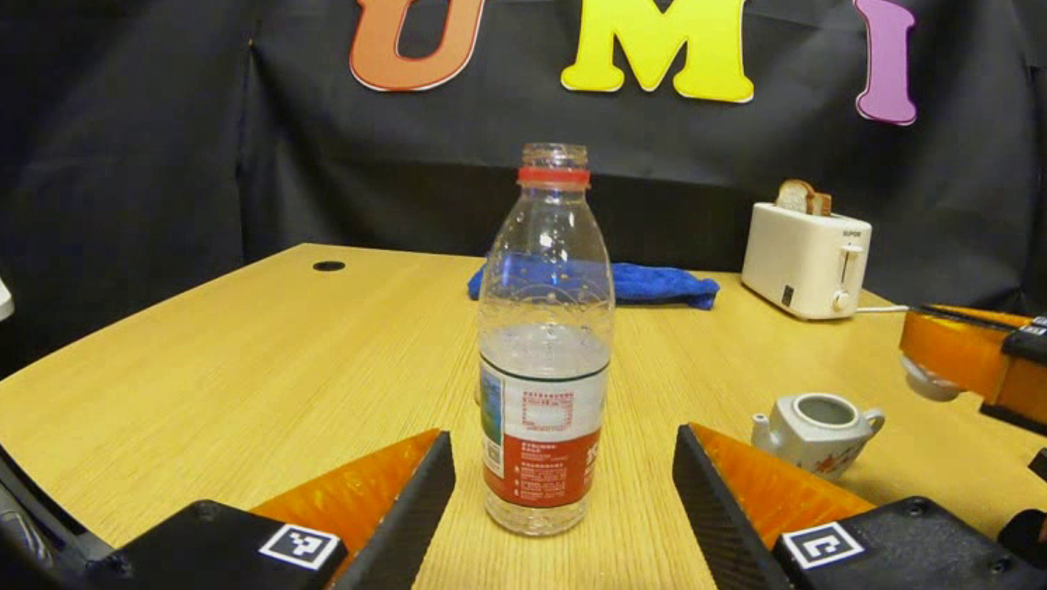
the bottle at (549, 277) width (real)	51 millimeters.
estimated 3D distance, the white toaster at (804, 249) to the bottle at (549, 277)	472 millimeters.
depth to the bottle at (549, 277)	160 millimeters.
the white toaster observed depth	521 millimeters.
